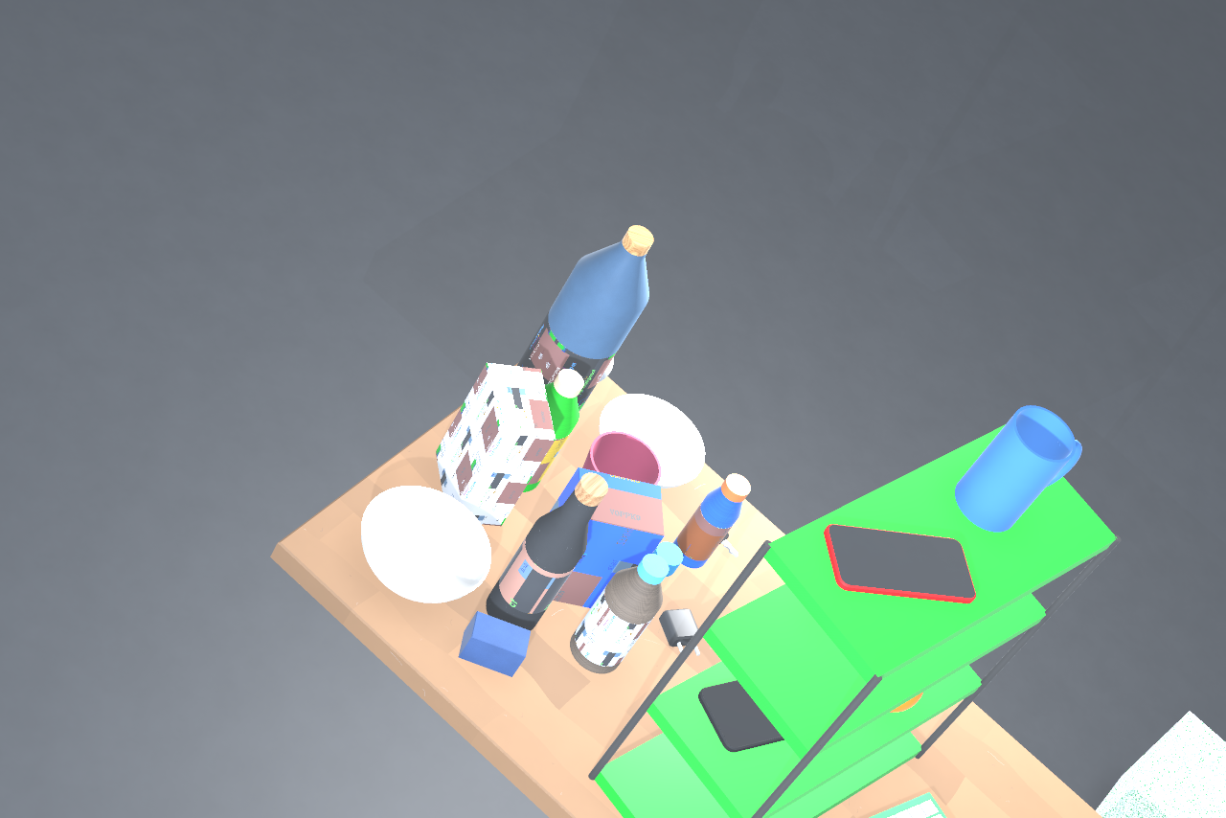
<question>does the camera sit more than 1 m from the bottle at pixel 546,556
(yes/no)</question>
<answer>Yes</answer>
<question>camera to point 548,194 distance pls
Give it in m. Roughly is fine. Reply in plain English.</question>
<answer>Point 548,194 appears at a camera distance of 4.3 m.</answer>
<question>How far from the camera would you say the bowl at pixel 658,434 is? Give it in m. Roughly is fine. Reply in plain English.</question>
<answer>In camera coordinates, the bowl at pixel 658,434 has a depth of 3.0 m.</answer>
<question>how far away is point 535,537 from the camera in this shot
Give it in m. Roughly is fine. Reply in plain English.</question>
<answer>The camera is separated from point 535,537 by 2.6 m.</answer>
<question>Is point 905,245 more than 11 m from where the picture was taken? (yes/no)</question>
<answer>No</answer>
